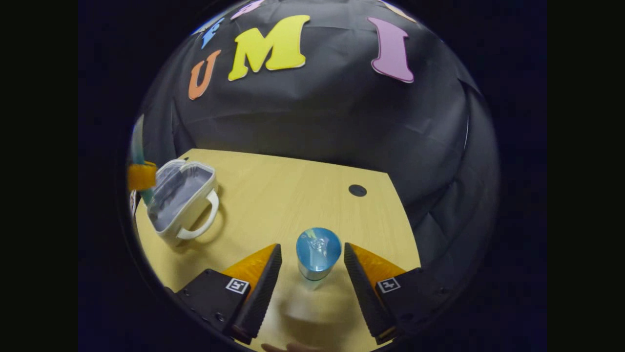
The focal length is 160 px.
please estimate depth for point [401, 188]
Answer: 0.658 m.
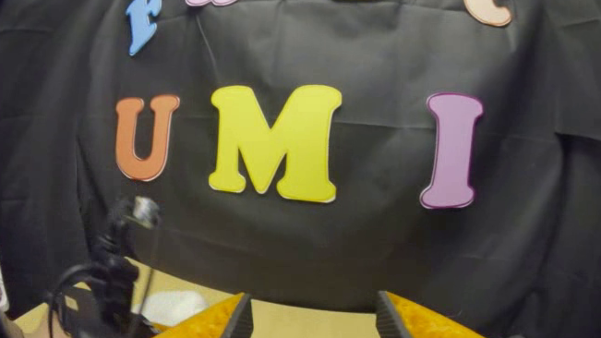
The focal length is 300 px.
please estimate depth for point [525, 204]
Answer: 0.671 m.
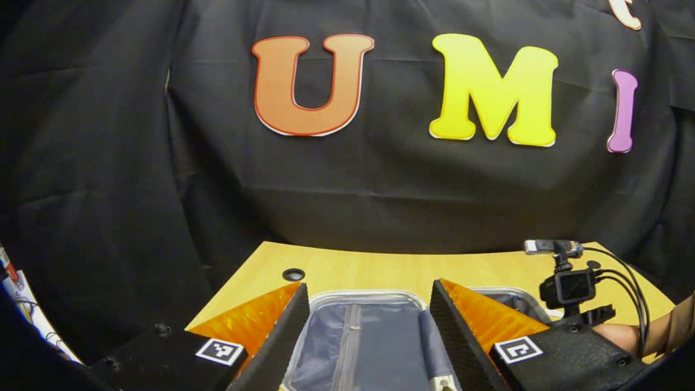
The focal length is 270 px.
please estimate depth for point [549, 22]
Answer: 0.394 m.
